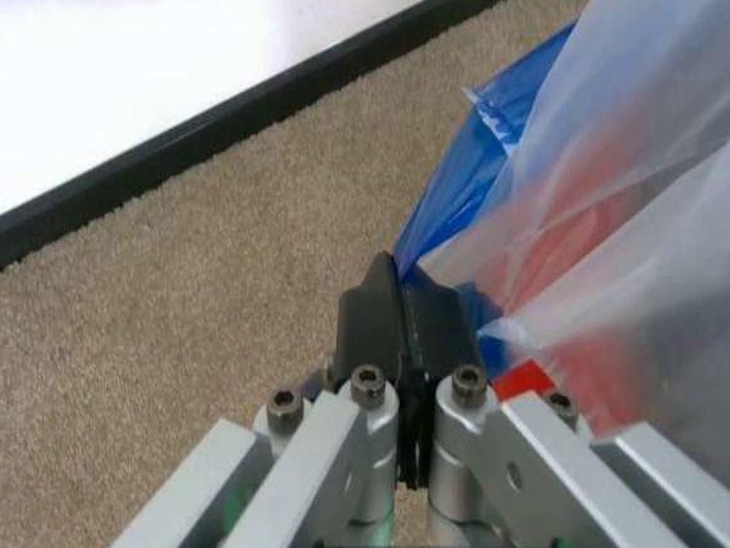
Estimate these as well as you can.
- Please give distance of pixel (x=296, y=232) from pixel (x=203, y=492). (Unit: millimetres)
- 374 millimetres.
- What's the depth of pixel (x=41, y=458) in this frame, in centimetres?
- 35.6 centimetres.
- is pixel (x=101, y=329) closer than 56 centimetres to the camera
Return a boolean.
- True
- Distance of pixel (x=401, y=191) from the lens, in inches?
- 18.1 inches.
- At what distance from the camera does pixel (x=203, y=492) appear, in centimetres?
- 6.6 centimetres.
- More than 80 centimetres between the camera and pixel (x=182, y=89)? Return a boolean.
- False
